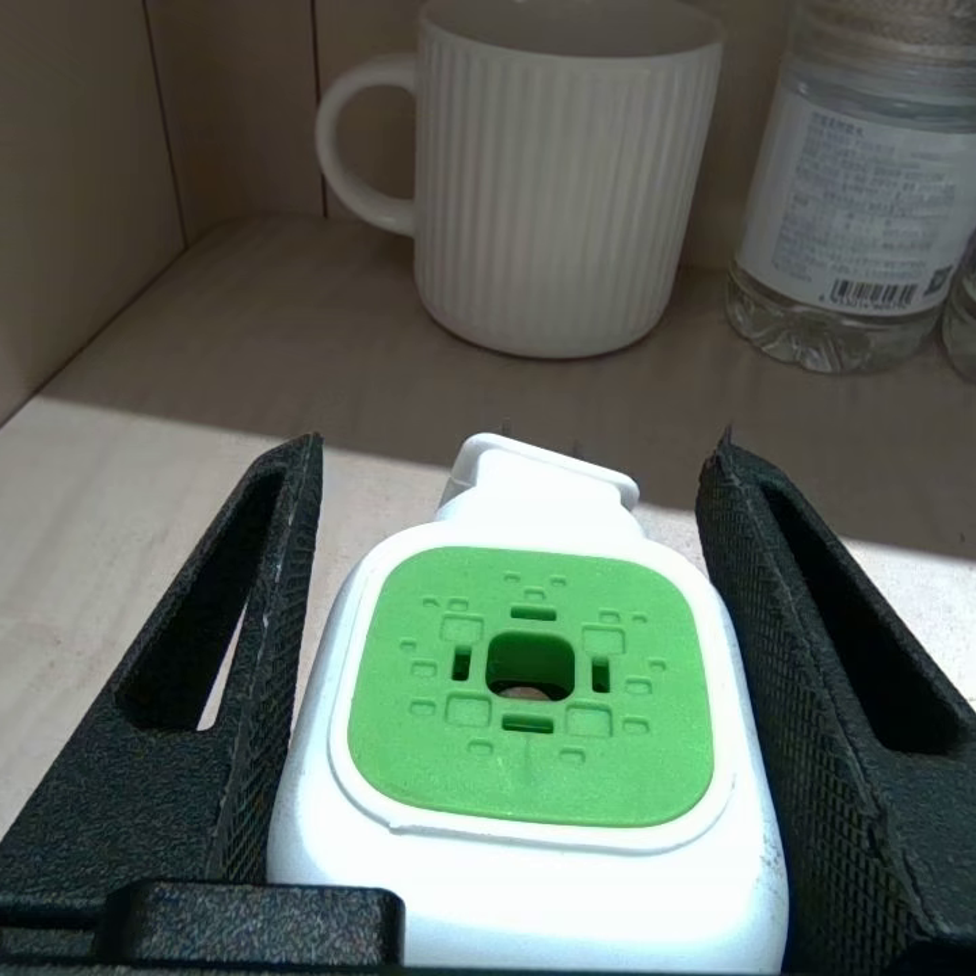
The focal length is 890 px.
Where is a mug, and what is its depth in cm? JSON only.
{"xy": [563, 86], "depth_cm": 23.4}
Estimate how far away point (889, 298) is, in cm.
26.5
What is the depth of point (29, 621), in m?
0.201
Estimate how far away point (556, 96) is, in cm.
23.7
